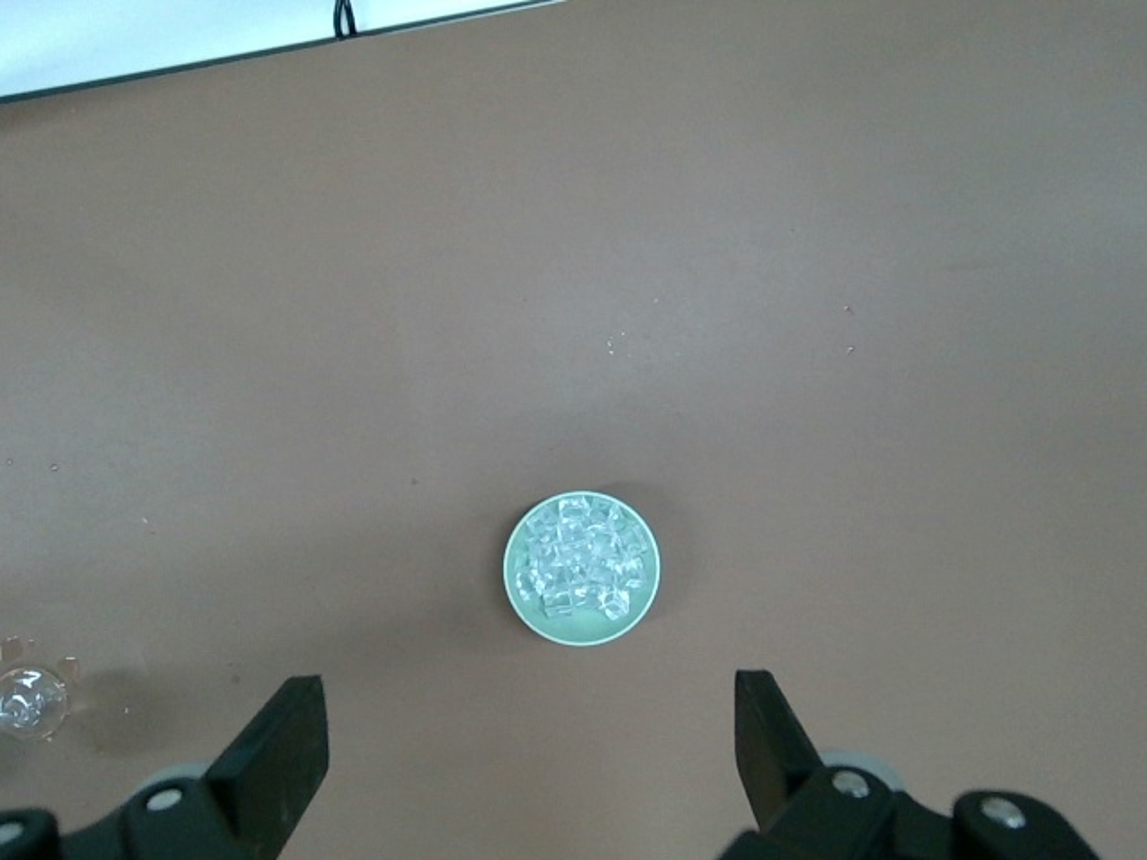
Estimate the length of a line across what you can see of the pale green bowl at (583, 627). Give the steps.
Real span ~ 13.3 cm
Edges: (504, 568), (658, 568)
Apparent span = 658 - 504 = 154 px
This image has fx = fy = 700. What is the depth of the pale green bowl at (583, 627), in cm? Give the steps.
Distance from the camera = focal length * real span / apparent span = 700 * 13.3 / 154 = 60.5 cm
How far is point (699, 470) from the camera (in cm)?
64.3
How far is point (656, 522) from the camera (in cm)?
64.5
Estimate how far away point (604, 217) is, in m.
0.629
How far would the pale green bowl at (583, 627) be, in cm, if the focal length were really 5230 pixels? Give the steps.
Distance from the camera = focal length * real span / apparent span = 5230 * 13.3 / 154 = 451.7 cm
